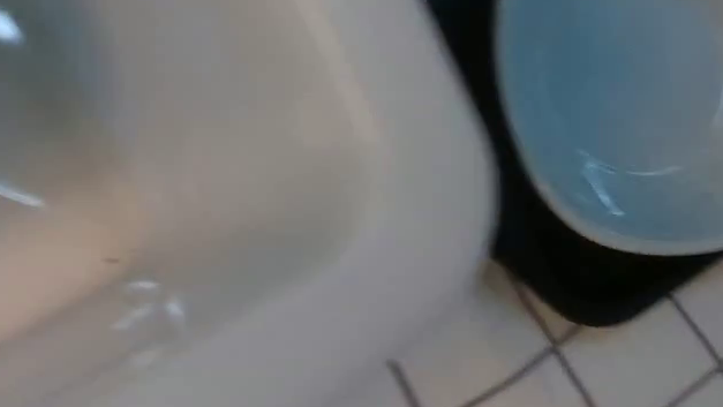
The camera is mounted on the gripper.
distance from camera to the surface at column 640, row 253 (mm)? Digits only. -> 305
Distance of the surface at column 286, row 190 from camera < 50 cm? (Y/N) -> Y
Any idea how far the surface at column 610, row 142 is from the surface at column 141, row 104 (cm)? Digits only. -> 15.2
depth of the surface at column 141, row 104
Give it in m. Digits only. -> 0.282
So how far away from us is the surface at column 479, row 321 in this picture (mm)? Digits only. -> 323
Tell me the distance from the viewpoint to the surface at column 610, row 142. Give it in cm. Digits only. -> 33.9
